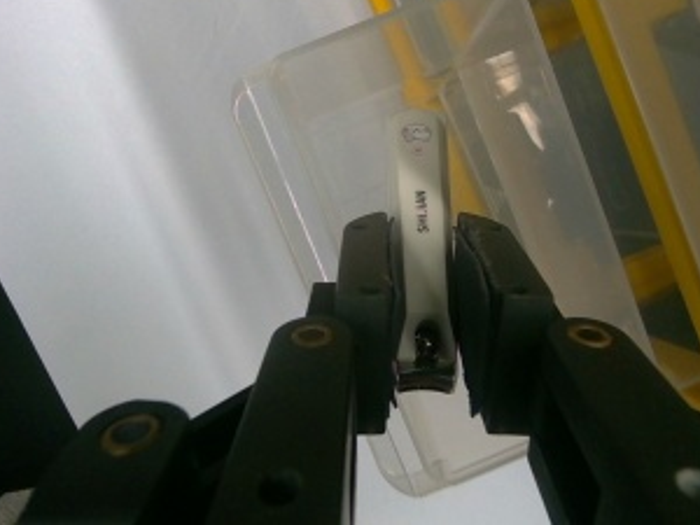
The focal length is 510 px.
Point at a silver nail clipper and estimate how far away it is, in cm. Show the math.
Location: (421, 255)
Edges: (421, 110), (427, 390)
Apparent span = sqrt((427 - 421)^2 + (390 - 110)^2) = 280 px
True span ≈ 5.8 cm
Distance from the camera = focal length * true span / apparent span = 510 * 5.8 / 280 = 10.6 cm
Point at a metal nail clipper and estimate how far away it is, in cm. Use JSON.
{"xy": [421, 215], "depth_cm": 10.2}
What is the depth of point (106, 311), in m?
0.317
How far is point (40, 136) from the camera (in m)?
0.306
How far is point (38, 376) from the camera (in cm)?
37.2
